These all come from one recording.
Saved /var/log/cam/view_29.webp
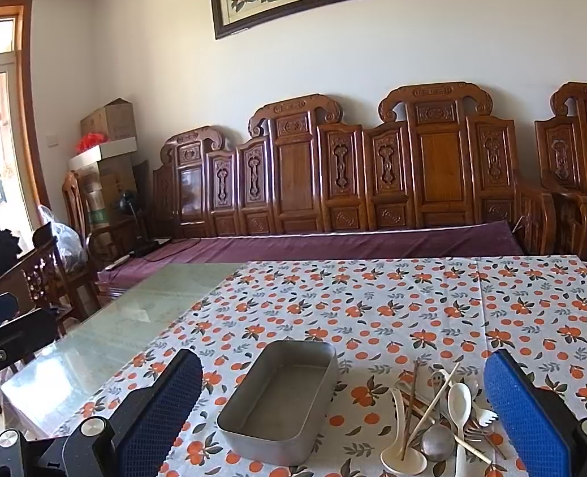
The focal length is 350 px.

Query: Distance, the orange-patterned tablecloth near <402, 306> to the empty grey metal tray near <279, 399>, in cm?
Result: 33.4 cm
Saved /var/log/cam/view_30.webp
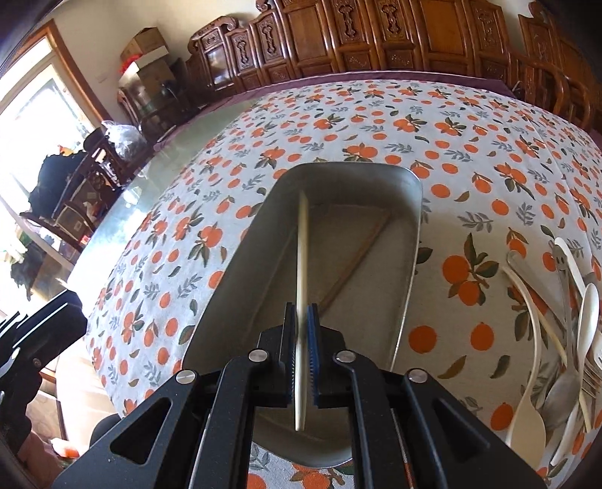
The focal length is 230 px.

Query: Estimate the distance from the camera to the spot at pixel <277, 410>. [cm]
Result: 14.3 cm
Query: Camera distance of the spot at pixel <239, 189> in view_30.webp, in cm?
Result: 31.3 cm
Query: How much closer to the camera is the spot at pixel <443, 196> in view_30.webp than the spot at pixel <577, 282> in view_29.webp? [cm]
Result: 39.5 cm
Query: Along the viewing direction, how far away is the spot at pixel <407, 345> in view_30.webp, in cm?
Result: 14.1 cm
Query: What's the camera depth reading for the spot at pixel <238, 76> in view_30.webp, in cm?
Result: 118.9 cm
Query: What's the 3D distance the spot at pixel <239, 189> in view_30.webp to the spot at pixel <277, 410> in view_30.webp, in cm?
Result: 27.6 cm
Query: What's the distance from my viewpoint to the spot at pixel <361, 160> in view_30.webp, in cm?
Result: 26.5 cm
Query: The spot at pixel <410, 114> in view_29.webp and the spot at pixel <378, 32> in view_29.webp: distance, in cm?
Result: 44.7 cm
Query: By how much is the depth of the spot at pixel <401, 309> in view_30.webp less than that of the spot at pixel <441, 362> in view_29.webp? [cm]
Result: 34.1 cm
